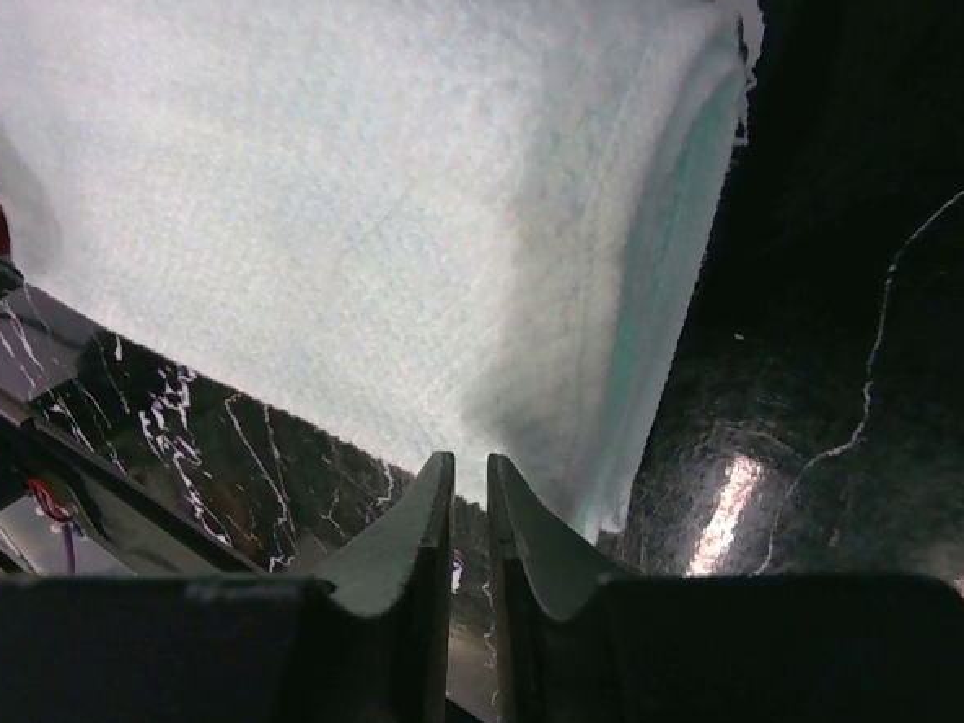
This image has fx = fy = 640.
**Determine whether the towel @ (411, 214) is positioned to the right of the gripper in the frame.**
no

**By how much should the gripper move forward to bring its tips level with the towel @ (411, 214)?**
3.4cm

